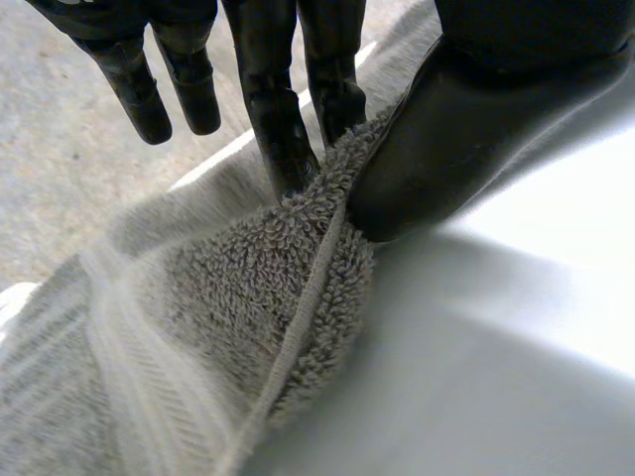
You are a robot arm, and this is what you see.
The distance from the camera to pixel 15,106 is 0.46 metres.
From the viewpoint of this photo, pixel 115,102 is 0.51 metres away.
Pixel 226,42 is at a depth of 0.57 metres.
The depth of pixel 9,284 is 0.49 metres.
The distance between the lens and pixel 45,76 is 0.47 metres.
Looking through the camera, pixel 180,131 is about 0.56 metres away.
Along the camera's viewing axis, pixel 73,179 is 0.50 metres out.
